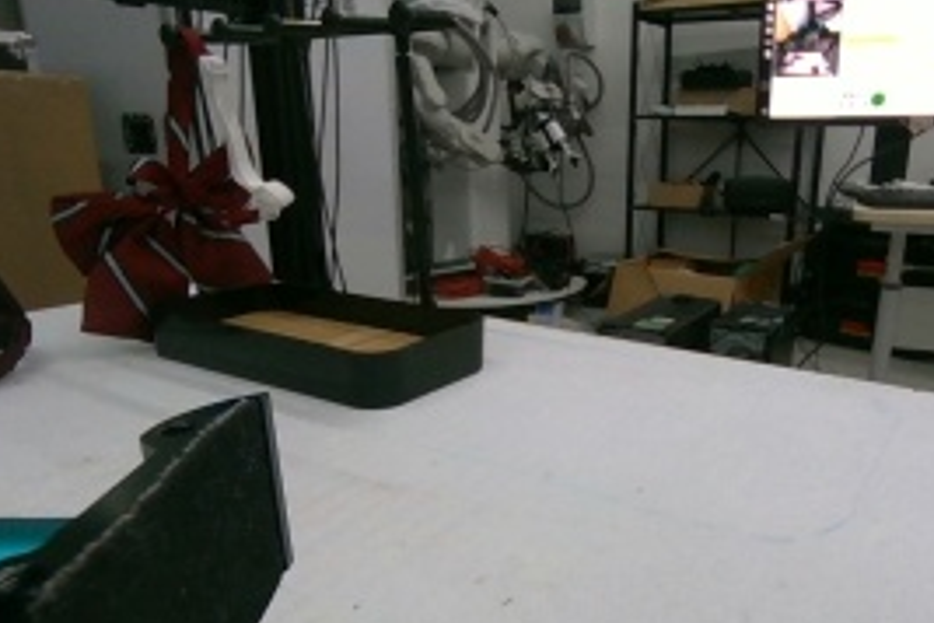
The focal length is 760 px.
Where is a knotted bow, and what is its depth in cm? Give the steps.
Pixel: (152, 243)
Opposite edges: (54, 221), (230, 162)
Size in pixels = sqrt((230 - 54)^2 + (221 - 162)^2) = 186 px
True size ≈ 10.6 cm
Depth = focal length * true size / size in pixels = 760 * 10.6 / 186 = 43.3 cm
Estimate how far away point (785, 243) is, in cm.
294.3
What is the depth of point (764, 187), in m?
2.928
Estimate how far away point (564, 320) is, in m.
3.044
